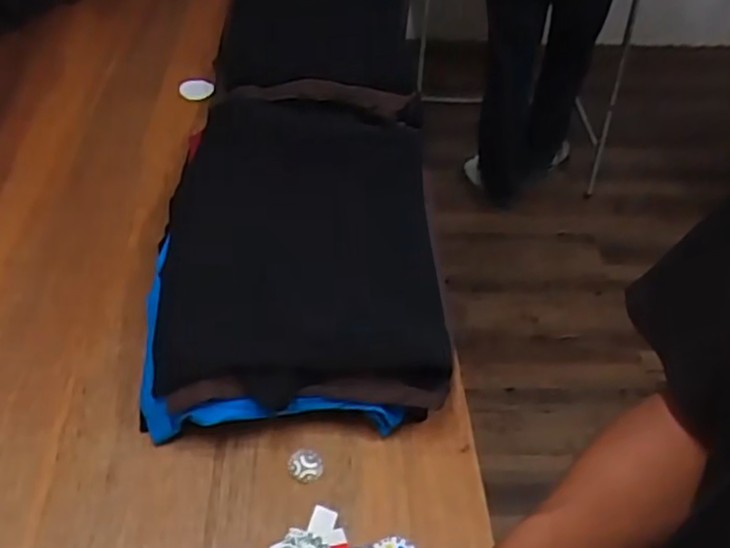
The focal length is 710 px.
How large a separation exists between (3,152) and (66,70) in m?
0.24

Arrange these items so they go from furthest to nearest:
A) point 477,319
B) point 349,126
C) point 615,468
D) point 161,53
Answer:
1. point 477,319
2. point 161,53
3. point 349,126
4. point 615,468

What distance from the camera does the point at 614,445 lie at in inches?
17.51

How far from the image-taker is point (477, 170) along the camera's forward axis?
93.47 inches

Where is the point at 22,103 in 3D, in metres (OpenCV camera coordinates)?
(-0.575, -0.285, 1.164)

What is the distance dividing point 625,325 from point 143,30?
1.47 m

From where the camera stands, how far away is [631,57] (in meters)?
2.61

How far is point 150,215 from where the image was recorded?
1014 millimetres

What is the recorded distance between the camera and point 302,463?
0.79 metres

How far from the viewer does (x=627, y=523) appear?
15.90 inches

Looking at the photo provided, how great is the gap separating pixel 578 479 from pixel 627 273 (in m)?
1.88

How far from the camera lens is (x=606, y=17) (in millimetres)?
2285

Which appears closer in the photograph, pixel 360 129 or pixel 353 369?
pixel 353 369

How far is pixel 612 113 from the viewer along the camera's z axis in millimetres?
2545

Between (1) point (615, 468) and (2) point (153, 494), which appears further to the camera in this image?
(2) point (153, 494)

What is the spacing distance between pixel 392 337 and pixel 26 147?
66.1cm

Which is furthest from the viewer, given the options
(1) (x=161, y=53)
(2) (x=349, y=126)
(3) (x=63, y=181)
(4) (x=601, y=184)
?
(4) (x=601, y=184)

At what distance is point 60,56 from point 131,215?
1.391ft

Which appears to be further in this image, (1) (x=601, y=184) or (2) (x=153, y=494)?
(1) (x=601, y=184)

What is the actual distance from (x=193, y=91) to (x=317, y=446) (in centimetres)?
71.6

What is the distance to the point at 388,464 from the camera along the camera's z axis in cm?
80.2

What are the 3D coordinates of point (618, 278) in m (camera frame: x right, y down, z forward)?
(0.757, 0.015, 2.132)

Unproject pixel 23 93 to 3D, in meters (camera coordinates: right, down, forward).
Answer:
(-0.577, -0.304, 1.173)
